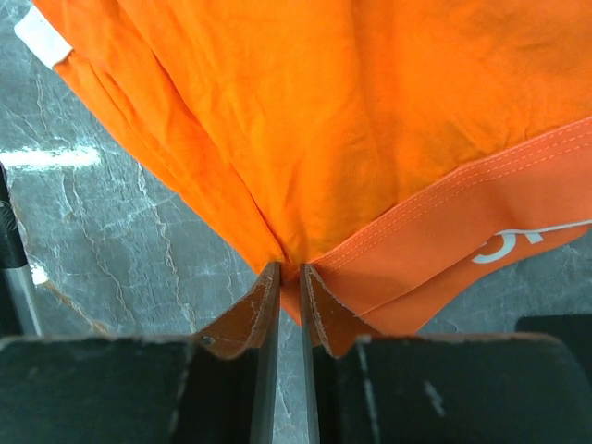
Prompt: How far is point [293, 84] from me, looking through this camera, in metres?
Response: 0.124 metres

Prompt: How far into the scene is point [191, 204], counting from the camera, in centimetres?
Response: 14.7 centimetres

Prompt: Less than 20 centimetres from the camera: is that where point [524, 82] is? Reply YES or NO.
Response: YES

